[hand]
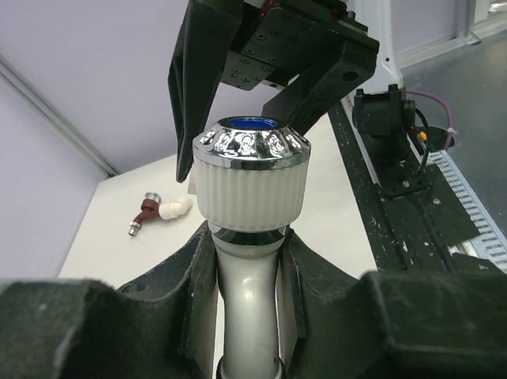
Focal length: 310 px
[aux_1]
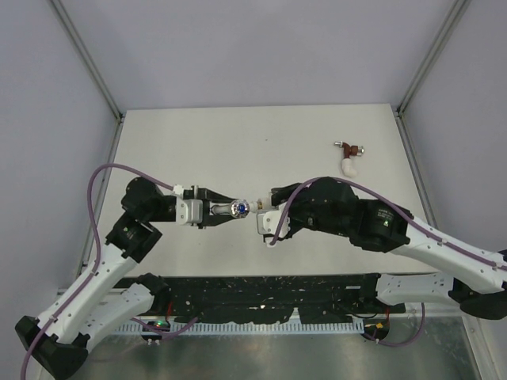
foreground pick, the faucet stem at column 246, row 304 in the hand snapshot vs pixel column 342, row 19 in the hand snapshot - the faucet stem at column 246, row 304 in the hand snapshot
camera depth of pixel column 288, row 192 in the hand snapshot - 0.098 meters
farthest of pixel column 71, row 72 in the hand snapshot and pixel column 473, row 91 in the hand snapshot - pixel column 71, row 72 in the hand snapshot
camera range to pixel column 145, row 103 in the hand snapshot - 0.816 meters
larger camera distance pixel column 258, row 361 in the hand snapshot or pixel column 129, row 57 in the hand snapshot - pixel column 129, row 57 in the hand snapshot
